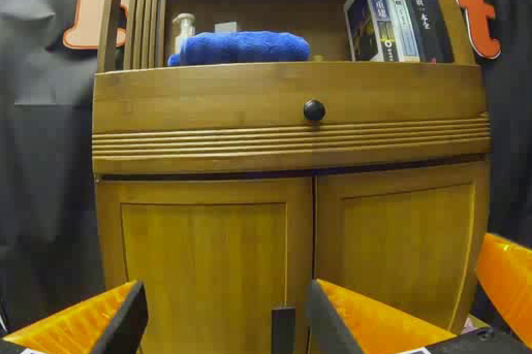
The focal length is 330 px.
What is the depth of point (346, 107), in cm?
37.4
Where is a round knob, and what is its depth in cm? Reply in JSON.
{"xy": [313, 109], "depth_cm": 36.1}
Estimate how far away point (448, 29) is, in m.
0.42
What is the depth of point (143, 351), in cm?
36.2
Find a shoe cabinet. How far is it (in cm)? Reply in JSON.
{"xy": [291, 190], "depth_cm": 37.3}
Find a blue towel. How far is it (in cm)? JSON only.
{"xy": [240, 47], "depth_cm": 41.7}
